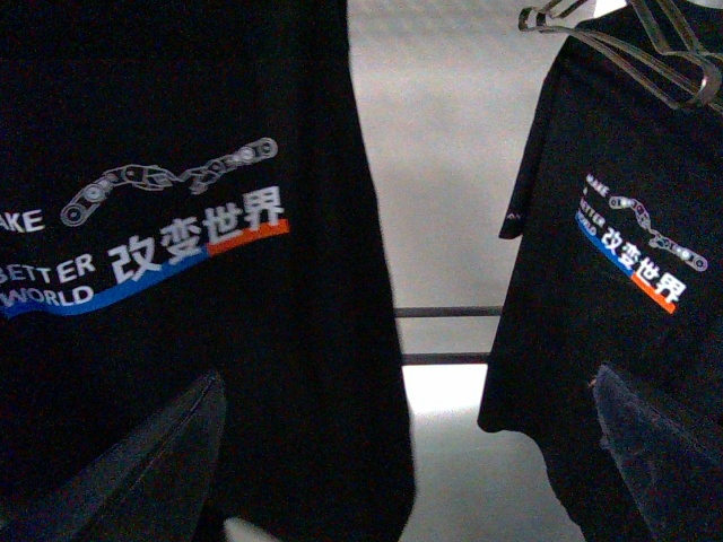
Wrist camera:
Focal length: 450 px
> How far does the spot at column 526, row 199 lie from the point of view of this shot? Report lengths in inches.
About 28.2 in
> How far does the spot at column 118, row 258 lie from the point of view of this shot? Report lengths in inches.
About 12.1 in
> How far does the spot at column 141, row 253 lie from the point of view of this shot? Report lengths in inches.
About 12.4 in
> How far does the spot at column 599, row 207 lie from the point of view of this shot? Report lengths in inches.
About 23.6 in
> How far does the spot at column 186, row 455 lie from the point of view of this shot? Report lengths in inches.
About 3.3 in
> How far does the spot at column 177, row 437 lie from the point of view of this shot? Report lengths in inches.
About 3.1 in
